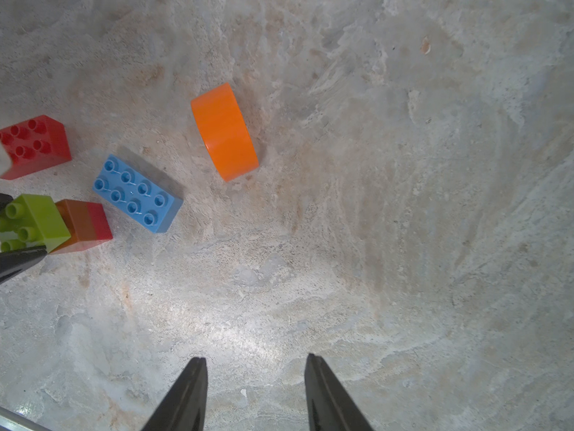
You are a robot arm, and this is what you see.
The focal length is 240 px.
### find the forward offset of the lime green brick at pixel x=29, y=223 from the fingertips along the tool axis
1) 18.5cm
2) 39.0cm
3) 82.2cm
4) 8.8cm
4

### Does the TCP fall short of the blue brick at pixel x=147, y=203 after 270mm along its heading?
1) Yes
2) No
2

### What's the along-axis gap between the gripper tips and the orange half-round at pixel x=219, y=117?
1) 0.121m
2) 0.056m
1

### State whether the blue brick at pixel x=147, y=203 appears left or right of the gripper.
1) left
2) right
1

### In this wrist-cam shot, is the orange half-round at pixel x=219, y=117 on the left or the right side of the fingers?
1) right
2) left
2

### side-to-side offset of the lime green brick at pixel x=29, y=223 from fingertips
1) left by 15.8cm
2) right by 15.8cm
1

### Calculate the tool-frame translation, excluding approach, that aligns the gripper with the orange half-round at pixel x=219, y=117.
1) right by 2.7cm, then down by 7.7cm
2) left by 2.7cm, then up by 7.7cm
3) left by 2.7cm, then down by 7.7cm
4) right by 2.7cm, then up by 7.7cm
2

